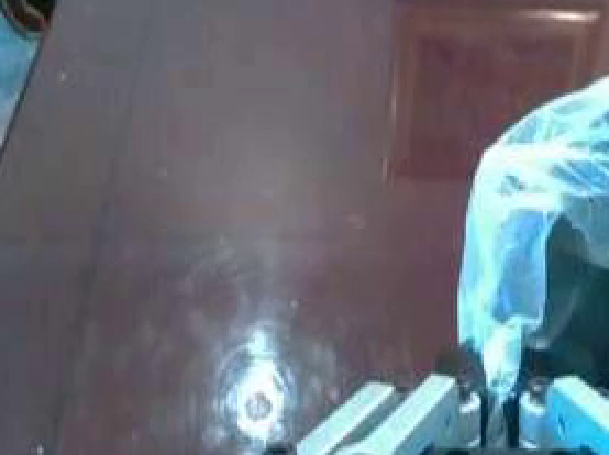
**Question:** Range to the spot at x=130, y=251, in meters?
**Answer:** 0.61 meters

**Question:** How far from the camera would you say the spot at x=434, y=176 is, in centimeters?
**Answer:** 66 centimeters

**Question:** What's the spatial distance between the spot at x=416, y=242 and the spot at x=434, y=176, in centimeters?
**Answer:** 7 centimeters

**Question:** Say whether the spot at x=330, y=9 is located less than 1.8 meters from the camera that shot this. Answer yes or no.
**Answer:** yes

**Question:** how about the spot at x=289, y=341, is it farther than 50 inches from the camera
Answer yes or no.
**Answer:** no

